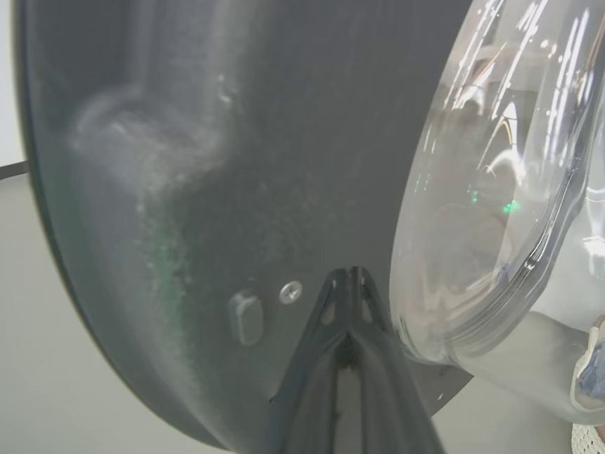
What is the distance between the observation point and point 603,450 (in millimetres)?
356

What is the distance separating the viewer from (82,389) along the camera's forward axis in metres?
0.666

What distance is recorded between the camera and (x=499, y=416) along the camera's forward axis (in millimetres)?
490

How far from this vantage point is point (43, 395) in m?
0.664

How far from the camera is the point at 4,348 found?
0.761 metres

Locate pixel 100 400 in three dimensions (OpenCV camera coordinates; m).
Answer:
(-0.336, 0.290, 0.643)

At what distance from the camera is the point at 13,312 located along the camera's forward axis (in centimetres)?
83.5

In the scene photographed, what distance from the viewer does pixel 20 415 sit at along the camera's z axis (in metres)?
0.639

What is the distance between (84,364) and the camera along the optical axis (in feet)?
2.309

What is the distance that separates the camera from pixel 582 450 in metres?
0.389
